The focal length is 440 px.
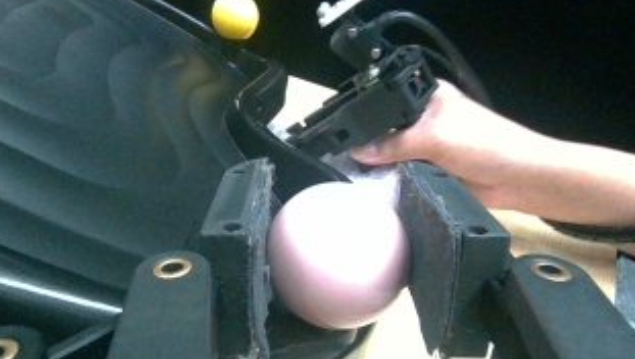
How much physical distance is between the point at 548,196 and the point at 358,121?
0.442ft

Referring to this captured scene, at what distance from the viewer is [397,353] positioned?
235mm

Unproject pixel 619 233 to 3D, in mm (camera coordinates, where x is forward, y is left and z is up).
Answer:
(305, -202, -36)

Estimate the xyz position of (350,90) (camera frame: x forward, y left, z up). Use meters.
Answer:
(0.332, -0.024, 0.066)

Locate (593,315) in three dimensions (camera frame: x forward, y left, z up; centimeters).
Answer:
(6.1, -3.7, -1.8)

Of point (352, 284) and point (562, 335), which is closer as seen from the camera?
point (562, 335)

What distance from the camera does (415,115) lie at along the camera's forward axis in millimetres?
287

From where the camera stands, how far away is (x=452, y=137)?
0.949ft

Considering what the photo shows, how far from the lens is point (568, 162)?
0.950ft

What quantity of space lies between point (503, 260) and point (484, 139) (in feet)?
0.756

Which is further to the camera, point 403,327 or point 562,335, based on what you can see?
point 403,327

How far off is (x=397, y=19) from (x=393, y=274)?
209 millimetres

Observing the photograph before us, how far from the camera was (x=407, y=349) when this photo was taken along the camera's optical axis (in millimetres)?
239

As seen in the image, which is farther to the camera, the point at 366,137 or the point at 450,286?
the point at 366,137

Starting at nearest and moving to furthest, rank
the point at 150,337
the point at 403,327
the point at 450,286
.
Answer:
the point at 150,337, the point at 450,286, the point at 403,327

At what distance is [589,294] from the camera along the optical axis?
2.55 inches

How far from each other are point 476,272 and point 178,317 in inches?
1.88

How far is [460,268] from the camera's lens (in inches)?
2.91

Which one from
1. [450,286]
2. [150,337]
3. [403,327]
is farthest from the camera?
[403,327]

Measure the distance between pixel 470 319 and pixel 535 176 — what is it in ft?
0.793

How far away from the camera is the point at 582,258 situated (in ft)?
1.134

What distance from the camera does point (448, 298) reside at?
76 mm

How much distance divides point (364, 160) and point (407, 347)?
125mm
